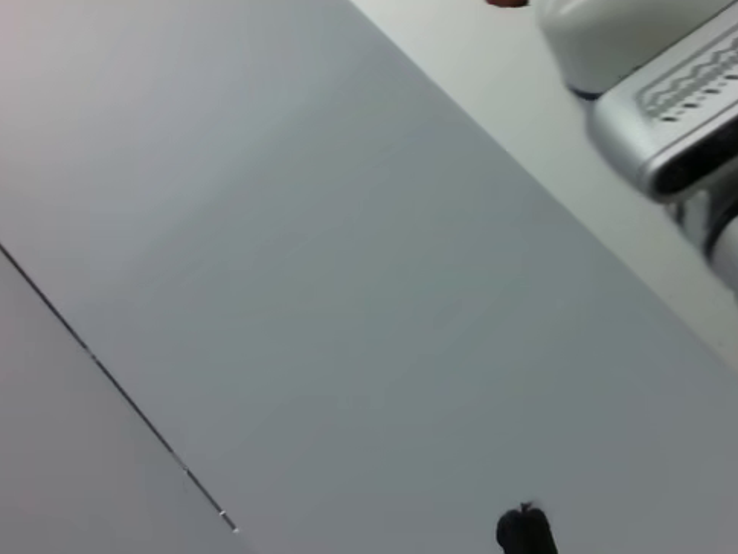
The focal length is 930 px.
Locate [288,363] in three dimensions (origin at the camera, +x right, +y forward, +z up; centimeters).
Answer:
(-6.9, 79.5, -7.5)

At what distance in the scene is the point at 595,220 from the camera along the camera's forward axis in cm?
159.5

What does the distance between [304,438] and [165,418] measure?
0.122 metres

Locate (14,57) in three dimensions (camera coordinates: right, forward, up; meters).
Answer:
(-0.330, 0.855, 0.205)

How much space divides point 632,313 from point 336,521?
299mm

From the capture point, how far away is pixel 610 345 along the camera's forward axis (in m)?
0.779

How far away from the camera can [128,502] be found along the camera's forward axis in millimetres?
729

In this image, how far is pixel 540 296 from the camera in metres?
0.789

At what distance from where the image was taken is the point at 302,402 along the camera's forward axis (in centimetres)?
78.9

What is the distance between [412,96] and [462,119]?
4.9 cm

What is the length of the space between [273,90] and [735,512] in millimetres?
519

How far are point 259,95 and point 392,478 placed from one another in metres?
0.357

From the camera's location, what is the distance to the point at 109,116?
84.1 centimetres

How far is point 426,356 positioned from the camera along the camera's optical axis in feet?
2.583

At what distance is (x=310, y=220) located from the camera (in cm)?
81.3

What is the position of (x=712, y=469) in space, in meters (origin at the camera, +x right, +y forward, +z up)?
(0.271, 0.758, -0.152)

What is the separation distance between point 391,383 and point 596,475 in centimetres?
17.9

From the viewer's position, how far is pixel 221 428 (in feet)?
2.590
